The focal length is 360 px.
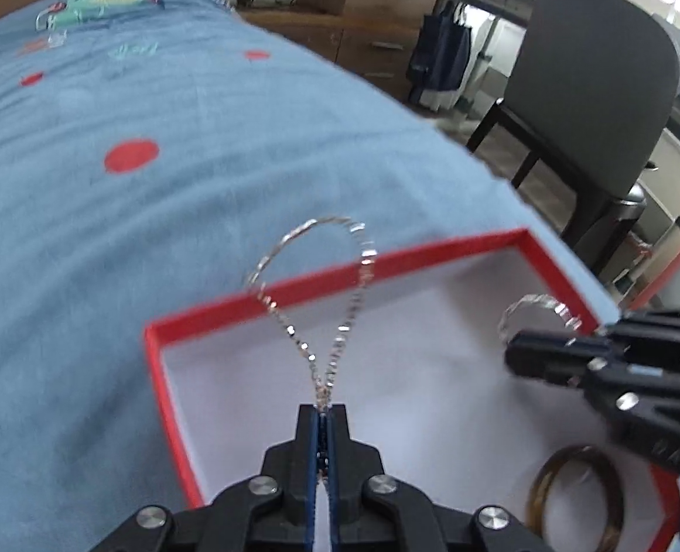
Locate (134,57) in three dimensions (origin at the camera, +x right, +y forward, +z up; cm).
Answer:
(-28.8, 39.0, 33.1)

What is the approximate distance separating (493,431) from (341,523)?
112mm

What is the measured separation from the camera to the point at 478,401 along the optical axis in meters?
0.157

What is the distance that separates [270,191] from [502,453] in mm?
195

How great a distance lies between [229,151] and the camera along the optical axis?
24.2cm

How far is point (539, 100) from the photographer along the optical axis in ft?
2.285

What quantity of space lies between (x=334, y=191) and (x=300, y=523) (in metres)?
0.195

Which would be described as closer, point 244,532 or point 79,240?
point 244,532

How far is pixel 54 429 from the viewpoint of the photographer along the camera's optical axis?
0.347 feet

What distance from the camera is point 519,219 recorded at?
27.9 cm

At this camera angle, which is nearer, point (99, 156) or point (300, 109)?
point (99, 156)

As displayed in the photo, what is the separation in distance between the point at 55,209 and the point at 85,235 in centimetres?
4.5

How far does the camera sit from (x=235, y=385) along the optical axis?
139 millimetres

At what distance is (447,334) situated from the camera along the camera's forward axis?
0.579ft

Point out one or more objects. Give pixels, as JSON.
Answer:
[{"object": "chair", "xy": [603, 96]}, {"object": "silver chain necklace", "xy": [348, 301]}, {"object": "dark brown bangle", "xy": [576, 502]}]

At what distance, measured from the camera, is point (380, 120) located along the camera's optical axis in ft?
1.110

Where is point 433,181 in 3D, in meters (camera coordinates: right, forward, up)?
(0.072, 0.266, 0.074)

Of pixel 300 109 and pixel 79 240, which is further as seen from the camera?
pixel 300 109
